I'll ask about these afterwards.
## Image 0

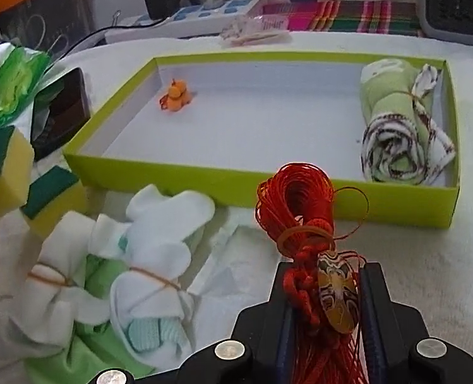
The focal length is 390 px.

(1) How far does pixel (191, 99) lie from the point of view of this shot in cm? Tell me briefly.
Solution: Looks like 35.8 cm.
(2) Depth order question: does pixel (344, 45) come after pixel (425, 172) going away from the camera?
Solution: Yes.
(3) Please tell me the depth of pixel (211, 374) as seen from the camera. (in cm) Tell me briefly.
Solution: Roughly 7.5 cm.
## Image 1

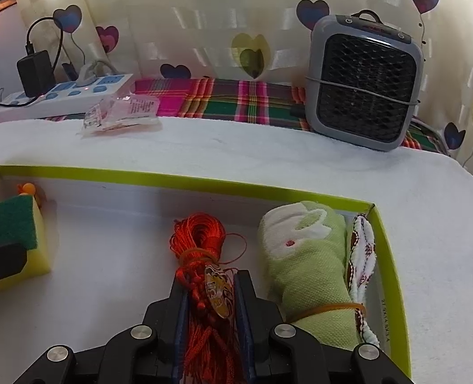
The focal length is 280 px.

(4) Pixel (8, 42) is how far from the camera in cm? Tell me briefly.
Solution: Maybe 33.4 cm.
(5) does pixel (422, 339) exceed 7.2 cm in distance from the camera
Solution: Yes.
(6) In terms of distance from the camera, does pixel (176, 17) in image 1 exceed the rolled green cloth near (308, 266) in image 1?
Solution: Yes.
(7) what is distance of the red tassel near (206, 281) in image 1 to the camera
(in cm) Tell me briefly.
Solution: 10.8 cm or so.
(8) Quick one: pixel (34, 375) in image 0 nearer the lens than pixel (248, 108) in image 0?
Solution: Yes.
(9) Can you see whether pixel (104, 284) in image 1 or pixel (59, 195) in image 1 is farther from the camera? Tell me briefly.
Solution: Probably pixel (59, 195) in image 1.
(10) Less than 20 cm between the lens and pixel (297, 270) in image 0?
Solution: Yes.
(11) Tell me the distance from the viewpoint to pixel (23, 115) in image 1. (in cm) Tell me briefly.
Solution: Looks like 30.5 cm.
